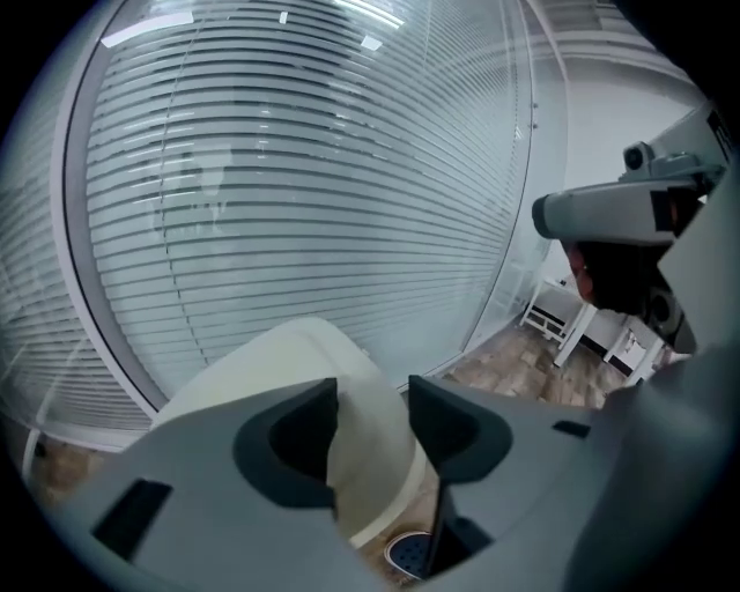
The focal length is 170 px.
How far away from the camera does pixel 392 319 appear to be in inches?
16.26

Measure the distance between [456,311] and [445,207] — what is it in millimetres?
382

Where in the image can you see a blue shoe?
[411,559]

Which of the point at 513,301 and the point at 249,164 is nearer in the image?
the point at 249,164

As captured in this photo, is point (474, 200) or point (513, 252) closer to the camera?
point (474, 200)

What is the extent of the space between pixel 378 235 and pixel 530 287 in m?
1.63

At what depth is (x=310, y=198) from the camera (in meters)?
0.21

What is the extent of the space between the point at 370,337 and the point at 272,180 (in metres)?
0.35

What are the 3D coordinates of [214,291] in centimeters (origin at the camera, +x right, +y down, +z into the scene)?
(-21.6, -0.6, 19.5)

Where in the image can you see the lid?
[368,457]

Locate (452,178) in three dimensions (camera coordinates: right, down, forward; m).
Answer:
(0.171, -0.245, 0.304)

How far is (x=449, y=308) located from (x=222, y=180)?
0.61 metres

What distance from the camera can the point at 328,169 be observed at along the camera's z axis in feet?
0.66

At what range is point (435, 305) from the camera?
0.49 m

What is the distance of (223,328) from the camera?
0.22 meters

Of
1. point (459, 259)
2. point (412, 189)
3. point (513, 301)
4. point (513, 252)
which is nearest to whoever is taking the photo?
point (412, 189)

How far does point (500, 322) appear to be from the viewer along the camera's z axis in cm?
104.6

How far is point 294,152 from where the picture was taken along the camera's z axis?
0.17 m

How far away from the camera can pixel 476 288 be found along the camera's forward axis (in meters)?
0.60
